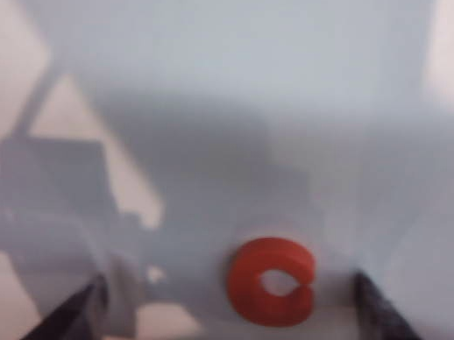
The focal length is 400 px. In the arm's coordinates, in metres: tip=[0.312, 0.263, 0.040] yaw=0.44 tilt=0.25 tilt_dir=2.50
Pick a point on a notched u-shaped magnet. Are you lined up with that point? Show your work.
Notched u-shaped magnet: at (263, 254)
Going straight down, the gripper lands at: (236, 271)
Error right in the image: about 0.006 m
Error up in the image: about 0.006 m
Image right, in the arm's axes = (cos(yaw), sin(yaw)) = (cos(0.44), sin(0.44)) = (0.905, 0.426)
Image up, in the arm's axes = (-sin(yaw), cos(yaw)) = (-0.426, 0.905)
Move = error right * image right + error up * image up = 0.006 * (0.905, 0.426) + 0.006 * (-0.426, 0.905) = (0.003, 0.008) m
Target = tip + move = (0.312, 0.263) + (0.003, 0.008) = (0.315, 0.271) m
Length of the move = sqrt(0.003^2 + 0.008^2) = 0.009 m
Lined up (within 0.02 m)? 0.009 < 0.02, so yes
